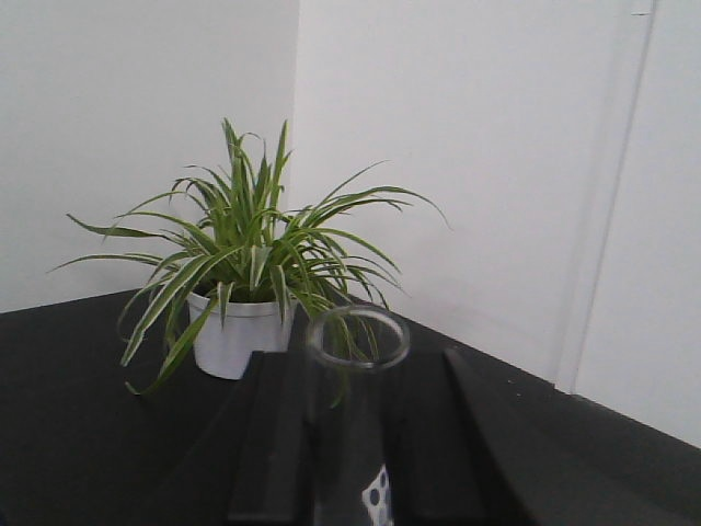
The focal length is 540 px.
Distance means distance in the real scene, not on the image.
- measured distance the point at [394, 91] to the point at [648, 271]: 55.9cm.
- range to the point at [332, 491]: 9.7cm.
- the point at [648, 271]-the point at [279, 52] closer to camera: The point at [648, 271].
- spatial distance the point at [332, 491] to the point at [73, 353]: 84.6cm.
